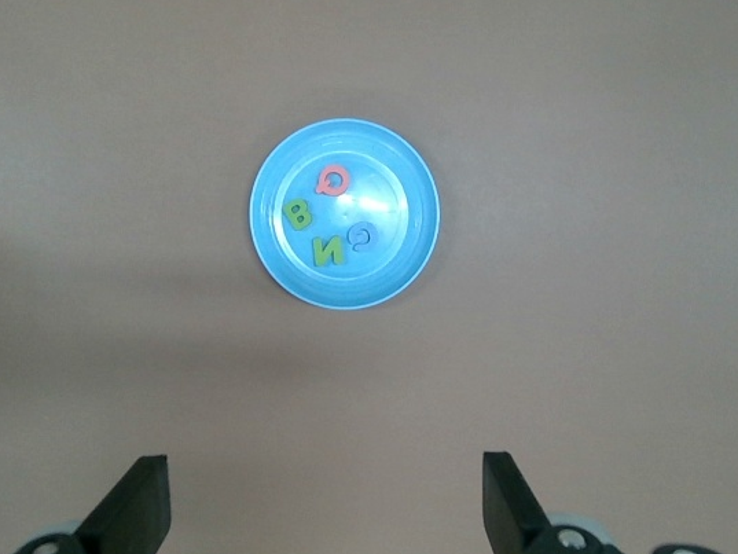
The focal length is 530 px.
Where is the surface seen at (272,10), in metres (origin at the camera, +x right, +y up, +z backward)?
(-0.102, 0.284, -0.557)

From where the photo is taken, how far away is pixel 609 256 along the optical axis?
0.59m

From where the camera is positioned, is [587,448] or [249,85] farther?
[587,448]

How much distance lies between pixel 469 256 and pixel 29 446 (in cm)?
53.6

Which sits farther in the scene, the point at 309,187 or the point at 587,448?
the point at 587,448

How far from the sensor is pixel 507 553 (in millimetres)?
124

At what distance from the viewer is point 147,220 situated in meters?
0.57

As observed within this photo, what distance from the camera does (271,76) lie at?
56.2 centimetres

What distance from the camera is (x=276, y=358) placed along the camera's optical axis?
1.930ft

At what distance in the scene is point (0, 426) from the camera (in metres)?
0.59

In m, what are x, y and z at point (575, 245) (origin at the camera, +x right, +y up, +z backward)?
(0.226, 0.035, -0.585)

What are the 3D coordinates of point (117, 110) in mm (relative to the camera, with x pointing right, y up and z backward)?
(-271, 179, -562)

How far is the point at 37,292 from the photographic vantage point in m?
0.58

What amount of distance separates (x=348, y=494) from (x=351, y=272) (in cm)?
25.2

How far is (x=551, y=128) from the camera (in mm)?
574

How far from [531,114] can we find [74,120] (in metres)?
0.49

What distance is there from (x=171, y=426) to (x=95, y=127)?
339 millimetres

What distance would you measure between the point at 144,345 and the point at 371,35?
1.372 ft

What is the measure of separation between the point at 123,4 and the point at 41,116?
0.15 m

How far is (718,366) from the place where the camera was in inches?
23.63
